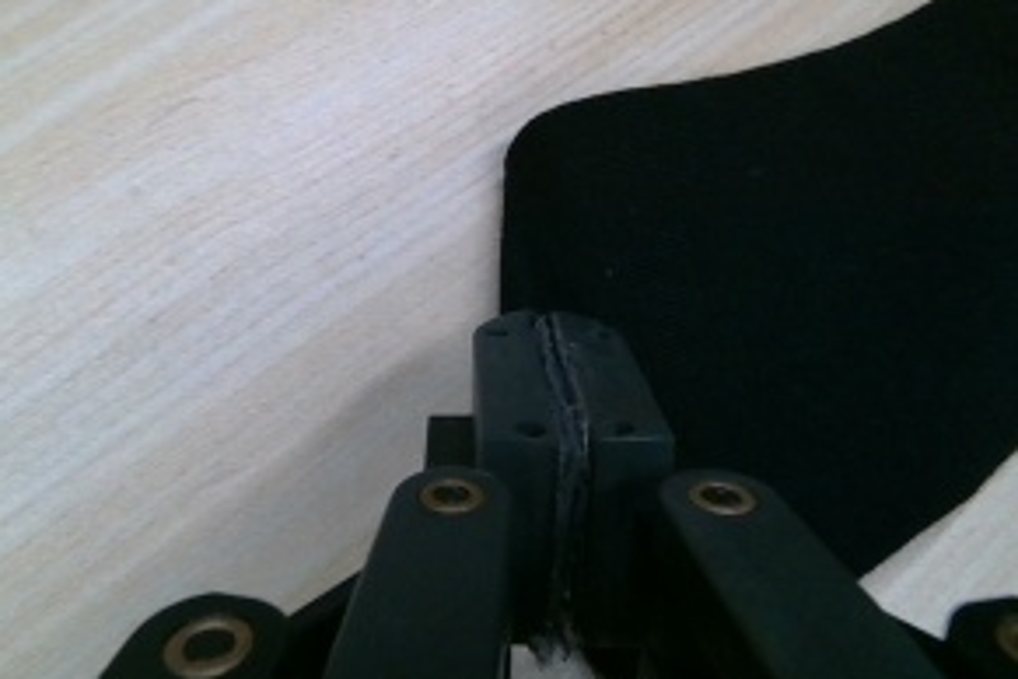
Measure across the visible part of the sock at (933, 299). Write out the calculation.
Physical size ≈ 8.4 cm
Edges: (833, 50), (999, 462)
Apparent size = √((999 - 833)² + (462 - 50)²) = 444 px
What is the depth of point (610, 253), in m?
0.116
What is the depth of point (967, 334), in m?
0.124
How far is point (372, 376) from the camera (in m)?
0.116
